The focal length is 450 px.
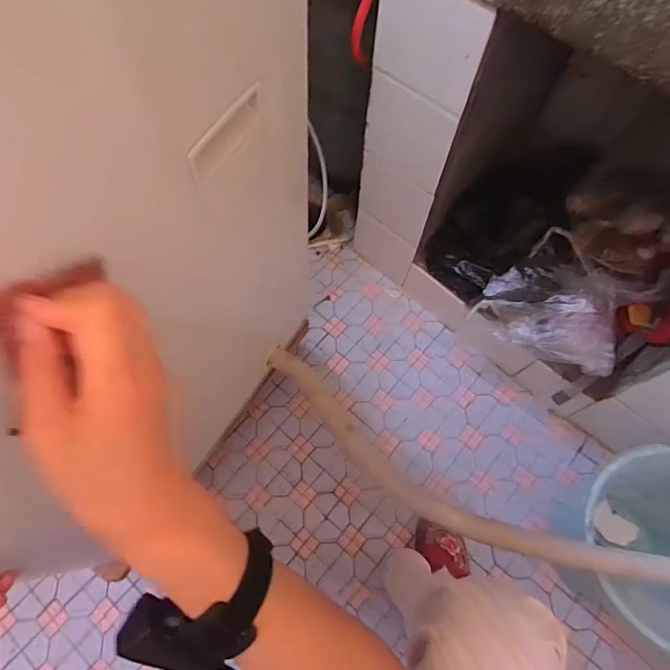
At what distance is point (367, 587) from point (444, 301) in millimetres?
576

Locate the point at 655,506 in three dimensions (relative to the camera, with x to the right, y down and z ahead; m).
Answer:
(0.505, 0.270, 0.706)

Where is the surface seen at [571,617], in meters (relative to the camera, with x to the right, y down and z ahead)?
(0.417, 0.497, 0.787)

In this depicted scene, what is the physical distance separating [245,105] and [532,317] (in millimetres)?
653

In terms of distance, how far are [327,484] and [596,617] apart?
0.501 metres

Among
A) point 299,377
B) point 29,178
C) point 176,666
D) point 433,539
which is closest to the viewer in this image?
point 176,666

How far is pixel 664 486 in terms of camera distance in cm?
66.8

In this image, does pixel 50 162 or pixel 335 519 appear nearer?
pixel 50 162

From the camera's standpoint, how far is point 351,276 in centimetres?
101.3

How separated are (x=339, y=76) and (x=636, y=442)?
0.819 m

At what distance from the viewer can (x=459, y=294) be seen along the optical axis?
33.61 inches

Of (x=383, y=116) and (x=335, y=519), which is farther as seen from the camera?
(x=335, y=519)

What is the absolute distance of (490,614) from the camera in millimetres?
344

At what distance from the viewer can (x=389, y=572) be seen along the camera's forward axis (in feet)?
2.185

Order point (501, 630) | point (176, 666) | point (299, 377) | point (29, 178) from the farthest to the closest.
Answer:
point (299, 377) → point (29, 178) → point (501, 630) → point (176, 666)

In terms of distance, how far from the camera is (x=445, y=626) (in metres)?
0.350

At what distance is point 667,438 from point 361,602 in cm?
57.0

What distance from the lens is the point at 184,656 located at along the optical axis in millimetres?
285

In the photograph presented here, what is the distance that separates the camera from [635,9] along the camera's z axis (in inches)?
15.47

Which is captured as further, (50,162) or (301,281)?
(301,281)

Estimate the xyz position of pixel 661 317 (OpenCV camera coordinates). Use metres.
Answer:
(0.545, -0.028, 0.750)

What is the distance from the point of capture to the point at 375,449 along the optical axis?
0.879 meters

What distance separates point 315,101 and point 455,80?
34.8 centimetres
